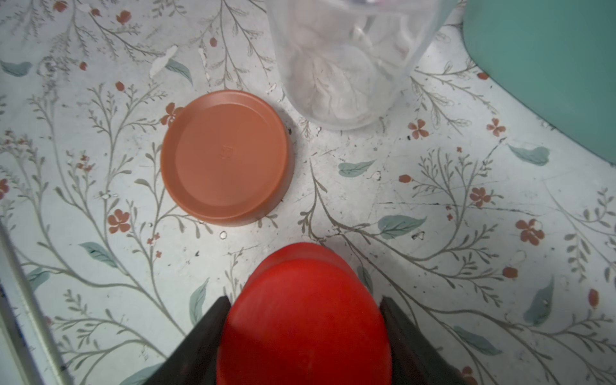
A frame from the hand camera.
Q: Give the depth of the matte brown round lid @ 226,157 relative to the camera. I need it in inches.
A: 5.3 in
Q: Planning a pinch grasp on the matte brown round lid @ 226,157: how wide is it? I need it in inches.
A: 3.2 in
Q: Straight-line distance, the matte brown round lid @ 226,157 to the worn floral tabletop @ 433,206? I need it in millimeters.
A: 139 mm
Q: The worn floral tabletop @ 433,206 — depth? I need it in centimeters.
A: 14.5 cm
